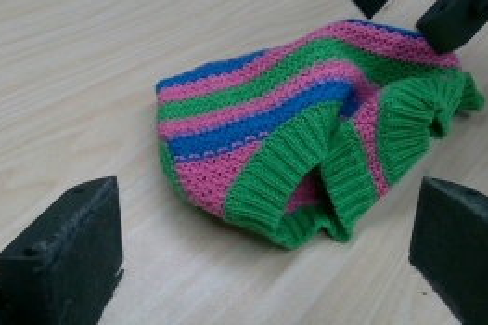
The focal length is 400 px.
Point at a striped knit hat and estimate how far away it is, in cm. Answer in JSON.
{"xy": [303, 136], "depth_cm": 16.9}
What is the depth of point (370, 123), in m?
0.176
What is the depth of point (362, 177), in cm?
17.8
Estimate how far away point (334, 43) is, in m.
0.195
